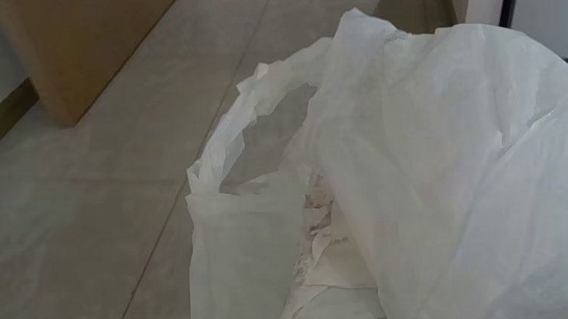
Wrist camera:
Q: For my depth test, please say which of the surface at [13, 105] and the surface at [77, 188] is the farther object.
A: The surface at [13, 105].
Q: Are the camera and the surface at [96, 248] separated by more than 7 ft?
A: No.
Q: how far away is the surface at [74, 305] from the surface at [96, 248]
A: 0.4 ft.
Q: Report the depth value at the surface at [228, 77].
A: 5.0 ft.
